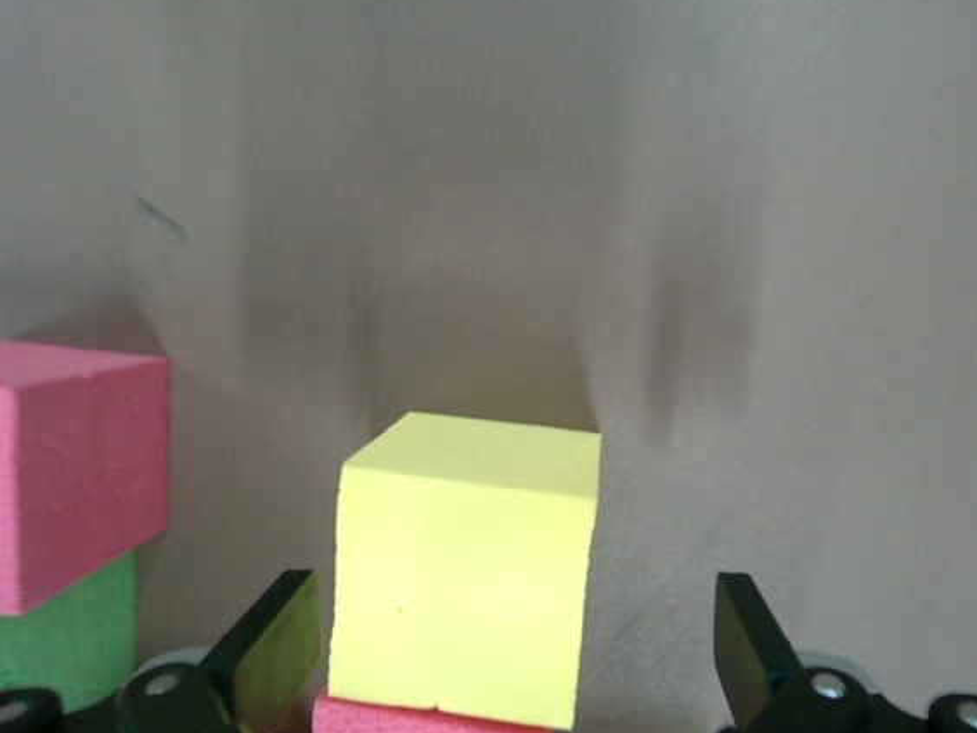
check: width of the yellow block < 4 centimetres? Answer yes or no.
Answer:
No
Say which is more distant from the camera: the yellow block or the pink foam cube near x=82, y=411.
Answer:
The pink foam cube
